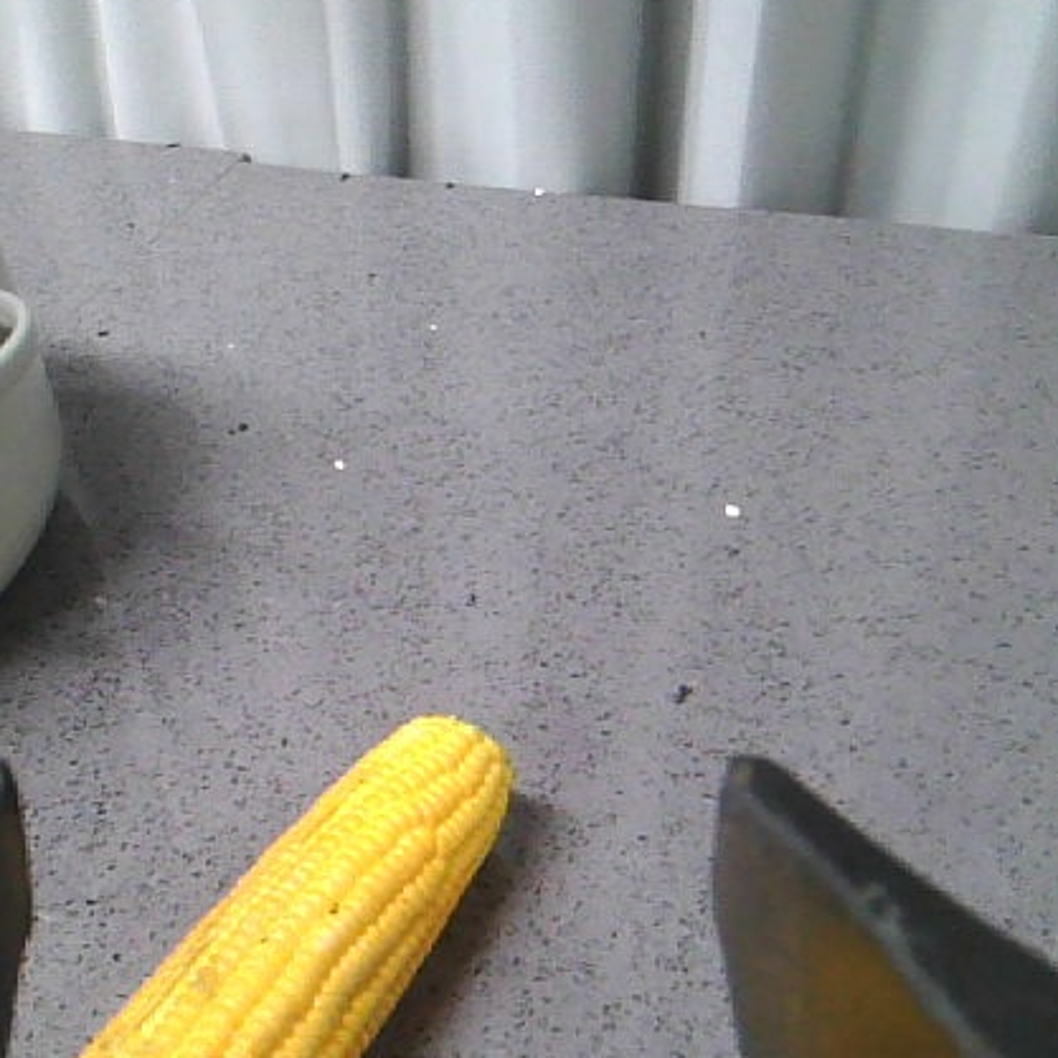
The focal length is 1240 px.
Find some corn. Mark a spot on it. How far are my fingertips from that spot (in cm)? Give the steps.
Where the fingertips would meet: pixel (380, 841), depth ≈ 11.7 cm
Corn: pixel (237, 1044), depth ≈ 26.7 cm
Ahead = object depth - fingertip depth = 26.7 - 11.7 = 15.0 cm
Right of the fingertips ≈ -3.0 cm
Down from the fingertips ≈ 8.4 cm
Distance = √(ahead² + right² + down²) = √(15.0² + (-3.0)² + 8.4²) = 17.5 cm
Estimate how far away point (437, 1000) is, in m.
0.320
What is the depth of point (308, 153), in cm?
73.1
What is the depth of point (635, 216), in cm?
63.8
